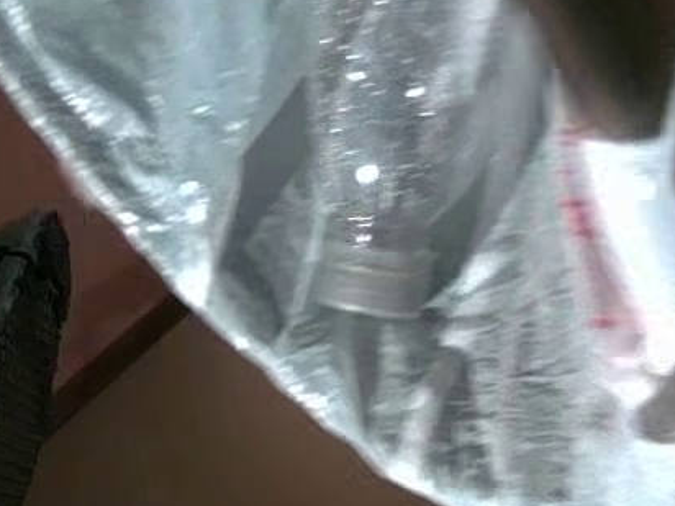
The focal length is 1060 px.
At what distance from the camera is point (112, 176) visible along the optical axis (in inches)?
13.49

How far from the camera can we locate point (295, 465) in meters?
0.962

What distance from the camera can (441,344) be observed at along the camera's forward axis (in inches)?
11.83

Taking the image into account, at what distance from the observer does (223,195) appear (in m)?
0.339

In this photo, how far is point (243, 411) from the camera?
92.5cm

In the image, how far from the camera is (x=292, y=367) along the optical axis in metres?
0.329

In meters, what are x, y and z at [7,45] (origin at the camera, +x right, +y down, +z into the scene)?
(-0.096, -0.061, 0.321)

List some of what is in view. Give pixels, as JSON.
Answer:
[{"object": "full trash bag", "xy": [364, 28]}]

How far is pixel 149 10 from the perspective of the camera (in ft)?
1.089

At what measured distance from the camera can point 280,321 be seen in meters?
0.335

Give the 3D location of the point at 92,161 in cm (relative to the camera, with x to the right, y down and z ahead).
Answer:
(-7.6, -2.8, 34.1)
